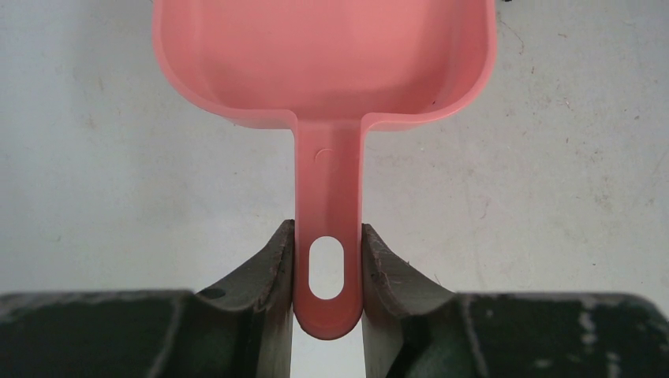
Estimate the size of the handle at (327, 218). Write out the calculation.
Real size ≈ 7.7 cm
Opposite edges: (327, 339), (328, 123)
Size in pixels = √((328 − 327)² + (339 − 123)²) = 216 px
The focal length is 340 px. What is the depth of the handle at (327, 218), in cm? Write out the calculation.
Depth = focal length × real size ÷ size in pixels = 340 × 7.7 ÷ 216 = 12.1 cm
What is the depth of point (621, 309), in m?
0.035
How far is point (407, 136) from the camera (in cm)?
26.6
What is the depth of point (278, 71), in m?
0.157
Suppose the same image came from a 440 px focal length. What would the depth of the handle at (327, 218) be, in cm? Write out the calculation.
Depth = focal length × real size ÷ size in pixels = 440 × 7.7 ÷ 216 = 15.7 cm
